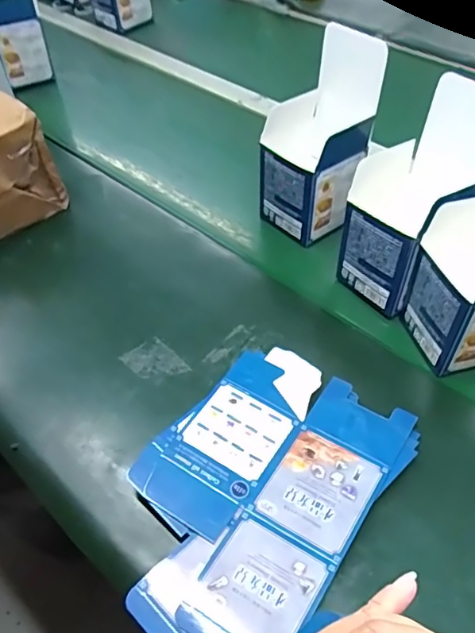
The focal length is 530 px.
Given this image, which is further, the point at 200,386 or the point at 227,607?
the point at 200,386

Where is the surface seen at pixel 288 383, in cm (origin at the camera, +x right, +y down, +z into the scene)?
(4.5, 6.0, 46.1)

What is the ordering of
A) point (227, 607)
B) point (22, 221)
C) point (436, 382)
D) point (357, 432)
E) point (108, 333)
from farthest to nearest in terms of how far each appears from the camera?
point (22, 221), point (108, 333), point (436, 382), point (357, 432), point (227, 607)

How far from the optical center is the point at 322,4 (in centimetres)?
103.2

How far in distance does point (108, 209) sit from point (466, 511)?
51.1cm

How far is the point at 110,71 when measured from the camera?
0.96 meters

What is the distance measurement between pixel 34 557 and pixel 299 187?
0.89 meters

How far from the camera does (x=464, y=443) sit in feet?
1.42

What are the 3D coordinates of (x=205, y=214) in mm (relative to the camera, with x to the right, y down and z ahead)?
(-39, -118, 656)

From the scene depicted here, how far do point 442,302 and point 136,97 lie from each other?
2.310 feet

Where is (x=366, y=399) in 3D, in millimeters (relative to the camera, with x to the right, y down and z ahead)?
(113, 74, 458)

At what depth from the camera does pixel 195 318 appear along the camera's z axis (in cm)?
53.6

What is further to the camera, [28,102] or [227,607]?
[28,102]

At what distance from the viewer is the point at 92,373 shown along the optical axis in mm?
493

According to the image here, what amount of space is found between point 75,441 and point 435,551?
0.998 feet

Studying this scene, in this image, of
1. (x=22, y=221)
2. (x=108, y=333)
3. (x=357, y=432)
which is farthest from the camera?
(x=22, y=221)

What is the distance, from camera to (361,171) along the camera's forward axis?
1.657ft

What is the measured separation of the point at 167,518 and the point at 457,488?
0.752 ft

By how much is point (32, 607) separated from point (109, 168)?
2.815ft

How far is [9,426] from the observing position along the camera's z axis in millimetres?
464

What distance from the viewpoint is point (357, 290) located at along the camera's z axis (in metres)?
0.55

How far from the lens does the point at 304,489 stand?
0.40 metres

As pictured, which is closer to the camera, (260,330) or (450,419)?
(450,419)
